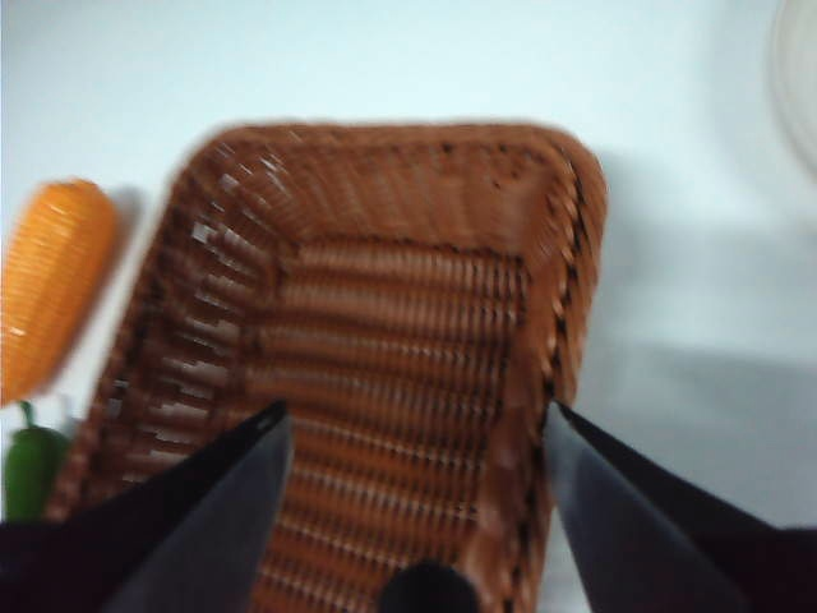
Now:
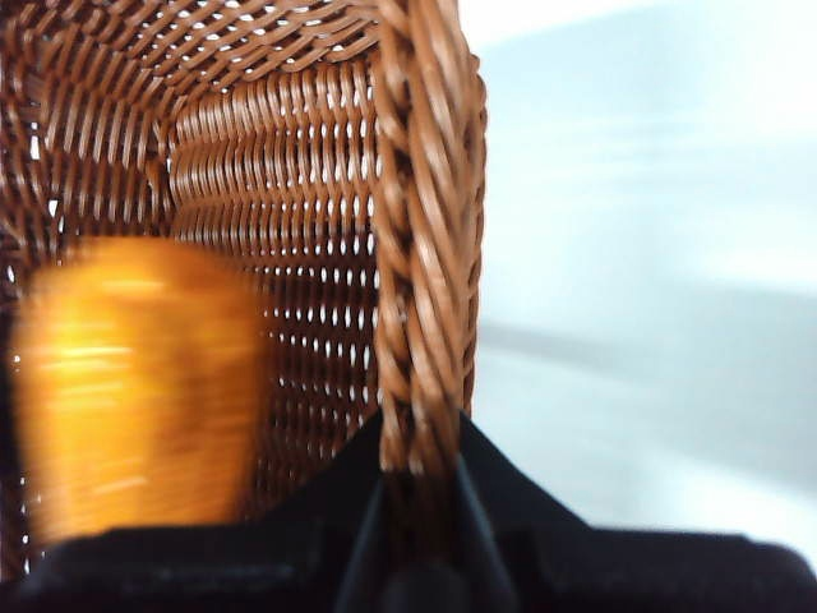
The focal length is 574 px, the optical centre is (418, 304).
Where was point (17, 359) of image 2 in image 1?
out of view
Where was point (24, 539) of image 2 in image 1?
out of view
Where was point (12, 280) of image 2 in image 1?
out of view
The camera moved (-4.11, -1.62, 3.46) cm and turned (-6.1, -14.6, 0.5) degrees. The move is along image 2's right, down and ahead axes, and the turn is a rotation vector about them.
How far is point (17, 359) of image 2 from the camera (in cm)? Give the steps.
Same point in image 1: out of view, so can't triangulate
Estimated depth ≈ 21.4 cm
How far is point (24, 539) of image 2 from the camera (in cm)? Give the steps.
Same point in image 1: out of view, so can't triangulate
Estimated depth ≈ 21.5 cm
